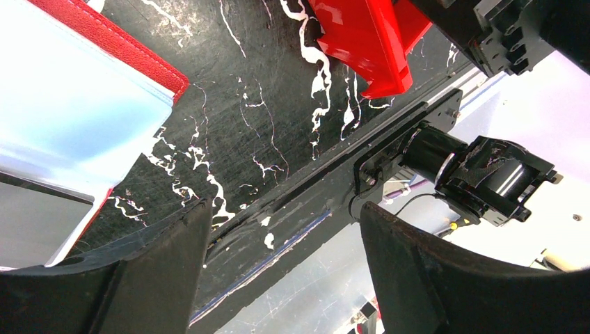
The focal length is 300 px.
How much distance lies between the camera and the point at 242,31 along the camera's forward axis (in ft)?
0.63

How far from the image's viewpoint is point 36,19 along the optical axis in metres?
0.13

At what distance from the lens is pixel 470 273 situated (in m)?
0.06

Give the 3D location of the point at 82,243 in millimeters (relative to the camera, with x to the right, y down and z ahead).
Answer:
(-139, 50, 200)

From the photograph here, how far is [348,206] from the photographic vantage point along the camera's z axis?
0.39 m

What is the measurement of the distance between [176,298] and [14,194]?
0.12 metres

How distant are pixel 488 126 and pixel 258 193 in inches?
19.85

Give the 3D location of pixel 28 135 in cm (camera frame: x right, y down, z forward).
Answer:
(-12.7, -1.7, 14.5)

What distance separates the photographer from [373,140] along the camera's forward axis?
354mm

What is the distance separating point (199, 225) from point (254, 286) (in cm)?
25.9

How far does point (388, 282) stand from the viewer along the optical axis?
0.355 feet

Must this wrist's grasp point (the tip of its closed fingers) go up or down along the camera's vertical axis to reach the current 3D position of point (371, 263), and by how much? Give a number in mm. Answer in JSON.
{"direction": "down", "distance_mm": 23}

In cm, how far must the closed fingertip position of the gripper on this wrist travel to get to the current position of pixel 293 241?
22.4

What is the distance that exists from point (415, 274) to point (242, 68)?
6.66 inches

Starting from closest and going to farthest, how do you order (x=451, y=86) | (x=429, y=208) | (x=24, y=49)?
(x=24, y=49) → (x=451, y=86) → (x=429, y=208)

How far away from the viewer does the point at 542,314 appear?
0.156 feet

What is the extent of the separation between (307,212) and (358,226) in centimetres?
13.5

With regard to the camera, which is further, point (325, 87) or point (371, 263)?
point (325, 87)

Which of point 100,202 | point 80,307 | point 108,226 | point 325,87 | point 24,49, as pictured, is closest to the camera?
point 80,307

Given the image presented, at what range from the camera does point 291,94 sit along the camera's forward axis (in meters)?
0.24

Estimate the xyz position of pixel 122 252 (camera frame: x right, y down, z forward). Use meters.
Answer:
(-0.046, 0.022, 0.082)

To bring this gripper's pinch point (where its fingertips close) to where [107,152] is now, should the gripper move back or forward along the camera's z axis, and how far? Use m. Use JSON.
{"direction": "forward", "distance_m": 0.021}

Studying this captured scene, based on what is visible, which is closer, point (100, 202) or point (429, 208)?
point (100, 202)

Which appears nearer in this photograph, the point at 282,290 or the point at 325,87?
the point at 325,87

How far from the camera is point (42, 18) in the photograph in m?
0.13

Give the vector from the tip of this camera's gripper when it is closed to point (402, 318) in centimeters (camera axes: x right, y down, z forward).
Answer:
(3.9, 3.0, -5.4)
